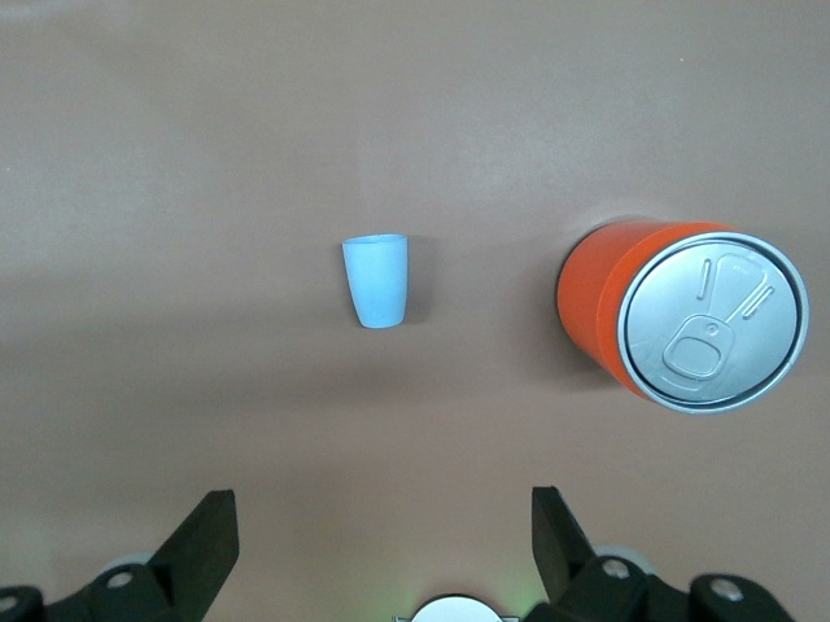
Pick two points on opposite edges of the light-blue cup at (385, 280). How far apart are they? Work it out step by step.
Real size ~ 6.7 cm
Edge pixels: (349, 283), (406, 279)
Size in pixels = sqrt((406 - 349)**2 + (283 - 279)**2) = 57 px
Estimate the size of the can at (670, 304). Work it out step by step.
Real size ~ 24.3 cm
Edge pixels: (566, 263), (797, 356)
Size in pixels = sqrt((797 - 566)**2 + (356 - 263)**2) = 249 px
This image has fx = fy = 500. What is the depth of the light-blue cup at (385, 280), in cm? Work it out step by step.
Distance = focal length * real size / size in pixels = 500 * 6.7 / 57 = 58.8 cm
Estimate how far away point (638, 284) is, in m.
0.434
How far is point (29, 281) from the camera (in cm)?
67.6
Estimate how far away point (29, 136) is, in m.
0.636
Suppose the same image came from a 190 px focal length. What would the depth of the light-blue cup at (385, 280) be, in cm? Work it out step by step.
Distance = focal length * real size / size in pixels = 190 * 6.7 / 57 = 22.3 cm
